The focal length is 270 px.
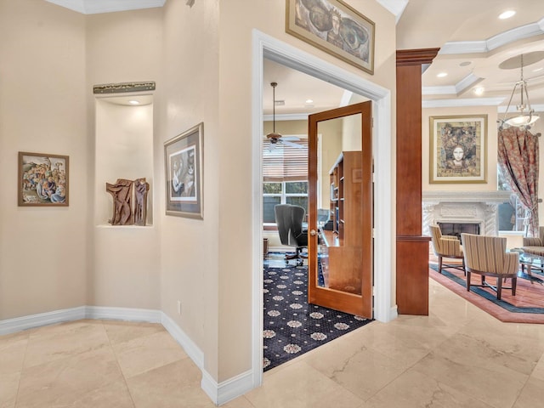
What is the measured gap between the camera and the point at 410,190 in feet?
9.95

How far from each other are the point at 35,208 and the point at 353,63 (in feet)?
11.0

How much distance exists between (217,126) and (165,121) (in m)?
1.28

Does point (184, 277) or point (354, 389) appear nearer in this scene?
point (354, 389)

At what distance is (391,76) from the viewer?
9.41 feet

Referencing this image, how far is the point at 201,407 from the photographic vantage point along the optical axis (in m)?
1.65

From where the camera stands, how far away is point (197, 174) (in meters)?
2.10

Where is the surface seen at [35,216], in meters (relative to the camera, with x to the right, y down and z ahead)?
(-2.34, 0.12, 2.70)

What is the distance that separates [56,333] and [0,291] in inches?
25.8

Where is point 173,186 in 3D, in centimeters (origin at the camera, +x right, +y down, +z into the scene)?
(-89, -16, 248)

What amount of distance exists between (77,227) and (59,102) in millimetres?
1287

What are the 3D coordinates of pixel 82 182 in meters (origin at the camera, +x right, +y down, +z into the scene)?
(-2.02, -0.23, 2.91)

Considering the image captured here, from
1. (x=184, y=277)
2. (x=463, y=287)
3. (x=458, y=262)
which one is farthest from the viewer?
(x=458, y=262)

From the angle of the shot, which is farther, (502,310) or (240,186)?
(502,310)

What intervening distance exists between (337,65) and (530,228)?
23.6ft

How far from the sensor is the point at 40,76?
2.69m

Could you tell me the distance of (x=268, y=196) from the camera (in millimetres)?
6875

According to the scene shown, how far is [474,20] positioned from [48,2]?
16.0 feet

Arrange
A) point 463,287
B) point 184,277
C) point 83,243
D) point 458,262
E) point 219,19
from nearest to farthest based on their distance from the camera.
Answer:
point 219,19 < point 184,277 < point 83,243 < point 463,287 < point 458,262

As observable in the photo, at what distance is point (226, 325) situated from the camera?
1.72 meters

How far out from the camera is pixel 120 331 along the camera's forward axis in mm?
2602

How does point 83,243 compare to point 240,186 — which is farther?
point 83,243

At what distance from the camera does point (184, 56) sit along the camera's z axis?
231 cm
